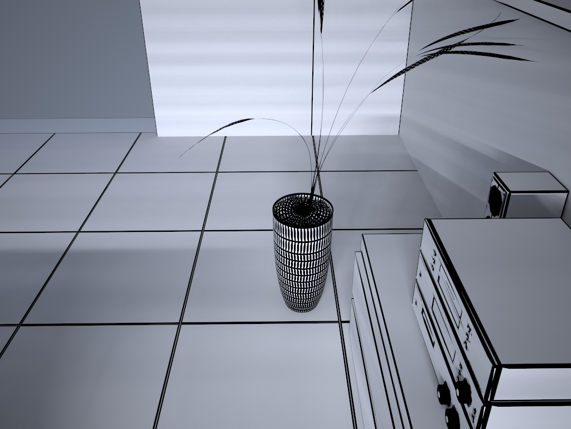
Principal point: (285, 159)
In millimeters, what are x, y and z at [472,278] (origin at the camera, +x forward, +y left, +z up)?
(983, -373, -237)

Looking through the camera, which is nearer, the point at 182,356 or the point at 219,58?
the point at 182,356

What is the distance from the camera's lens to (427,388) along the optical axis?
1078 mm

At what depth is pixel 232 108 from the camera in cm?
331

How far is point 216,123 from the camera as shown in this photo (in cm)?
336

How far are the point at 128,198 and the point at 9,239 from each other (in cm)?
60

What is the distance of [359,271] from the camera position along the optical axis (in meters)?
1.50

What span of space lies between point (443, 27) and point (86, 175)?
7.05 feet

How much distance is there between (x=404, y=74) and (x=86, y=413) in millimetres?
2569

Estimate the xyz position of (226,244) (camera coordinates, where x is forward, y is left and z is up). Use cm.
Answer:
(229, 28, -39)

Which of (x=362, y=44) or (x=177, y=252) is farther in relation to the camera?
(x=362, y=44)

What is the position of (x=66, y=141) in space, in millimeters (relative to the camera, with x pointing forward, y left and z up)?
(3338, 1486, 127)

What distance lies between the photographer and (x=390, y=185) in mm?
2784

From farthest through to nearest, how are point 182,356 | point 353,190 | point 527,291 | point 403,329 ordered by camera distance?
1. point 353,190
2. point 182,356
3. point 403,329
4. point 527,291

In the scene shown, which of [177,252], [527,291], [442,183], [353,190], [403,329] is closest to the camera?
[527,291]

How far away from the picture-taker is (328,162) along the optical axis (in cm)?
304

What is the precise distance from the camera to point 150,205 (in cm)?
260

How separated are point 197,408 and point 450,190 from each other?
58.8 inches

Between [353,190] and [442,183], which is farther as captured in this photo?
[353,190]

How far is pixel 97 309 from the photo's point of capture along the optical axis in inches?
75.7

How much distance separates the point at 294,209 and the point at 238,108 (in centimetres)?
167

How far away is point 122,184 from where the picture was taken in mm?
2801

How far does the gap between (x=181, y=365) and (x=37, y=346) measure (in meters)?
0.54
